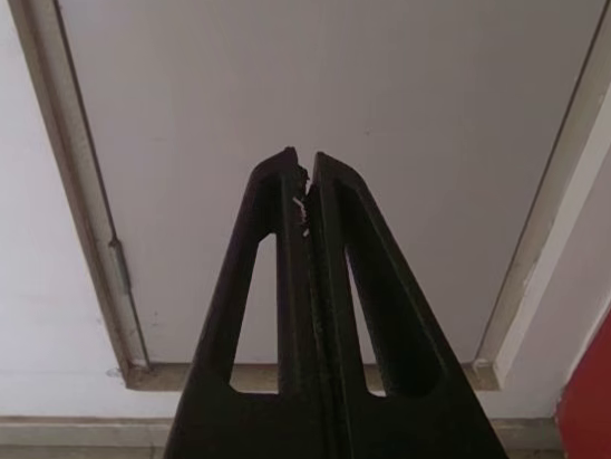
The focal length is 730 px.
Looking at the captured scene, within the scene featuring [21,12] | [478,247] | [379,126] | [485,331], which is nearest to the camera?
[21,12]

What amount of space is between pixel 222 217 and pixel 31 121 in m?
0.254

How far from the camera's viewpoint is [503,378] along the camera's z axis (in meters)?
1.107

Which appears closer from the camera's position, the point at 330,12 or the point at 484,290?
the point at 330,12

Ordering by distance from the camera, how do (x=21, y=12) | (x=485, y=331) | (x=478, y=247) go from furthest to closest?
(x=485, y=331), (x=478, y=247), (x=21, y=12)

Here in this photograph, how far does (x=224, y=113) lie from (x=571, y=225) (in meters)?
0.422

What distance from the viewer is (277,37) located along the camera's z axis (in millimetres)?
710

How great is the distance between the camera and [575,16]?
0.707 metres

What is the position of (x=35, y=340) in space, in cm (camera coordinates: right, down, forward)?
(-39.0, 15.9, 101.8)

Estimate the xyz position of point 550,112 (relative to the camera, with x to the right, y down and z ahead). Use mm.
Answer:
(254, -123, 789)

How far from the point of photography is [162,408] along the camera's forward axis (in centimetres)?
114.3

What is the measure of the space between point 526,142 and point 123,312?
22.90 inches

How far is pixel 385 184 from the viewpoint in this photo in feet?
2.793

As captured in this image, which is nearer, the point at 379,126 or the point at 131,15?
the point at 131,15

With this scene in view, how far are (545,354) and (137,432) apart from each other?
642 mm

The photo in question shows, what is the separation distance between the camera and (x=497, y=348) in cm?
110.3

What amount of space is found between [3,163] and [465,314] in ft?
2.110

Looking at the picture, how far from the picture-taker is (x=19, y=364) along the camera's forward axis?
106.6 centimetres

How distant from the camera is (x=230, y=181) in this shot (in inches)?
33.20

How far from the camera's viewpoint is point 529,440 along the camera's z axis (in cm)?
118.4

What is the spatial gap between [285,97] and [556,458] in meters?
0.753

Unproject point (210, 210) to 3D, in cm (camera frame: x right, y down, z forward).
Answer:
(-11.9, -2.3, 88.2)

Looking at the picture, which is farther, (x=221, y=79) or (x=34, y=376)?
(x=34, y=376)
